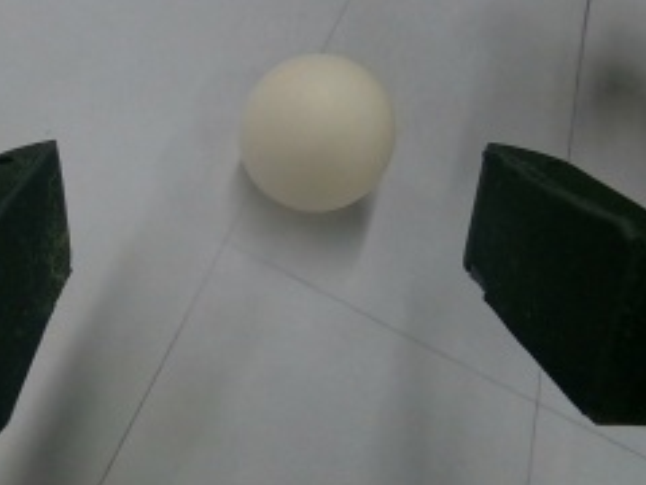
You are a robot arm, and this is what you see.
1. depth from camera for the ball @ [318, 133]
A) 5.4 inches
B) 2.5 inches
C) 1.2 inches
A
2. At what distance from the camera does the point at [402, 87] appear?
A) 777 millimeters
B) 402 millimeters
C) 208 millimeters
C
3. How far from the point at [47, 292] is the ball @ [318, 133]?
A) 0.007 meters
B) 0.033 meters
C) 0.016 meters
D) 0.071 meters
D
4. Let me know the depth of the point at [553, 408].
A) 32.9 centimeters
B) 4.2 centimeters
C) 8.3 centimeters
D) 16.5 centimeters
D
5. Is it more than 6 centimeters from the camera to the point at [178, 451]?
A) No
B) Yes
B
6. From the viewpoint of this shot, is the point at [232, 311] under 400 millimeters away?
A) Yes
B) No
A
